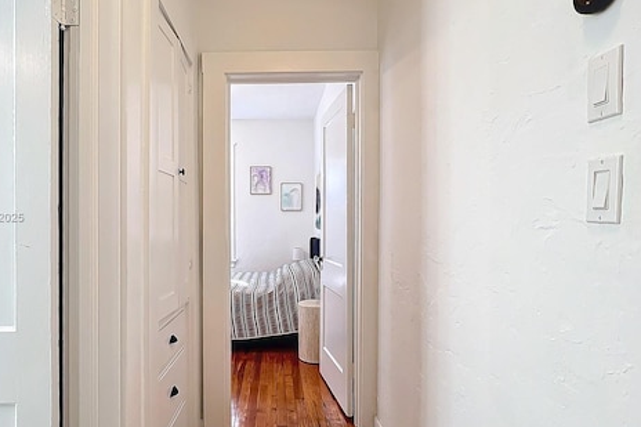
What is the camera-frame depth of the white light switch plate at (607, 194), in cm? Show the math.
Edge pixels: (605, 156), (604, 224)
True span across the line of sight ≈ 11.9 cm
Span in the image = sqrt((605 - 604)^2 + (224 - 156)^2) = 68 px
Focal length ≈ 460 px
Depth = focal length * true span / span in the image = 460 * 11.9 / 68 = 80.5 cm
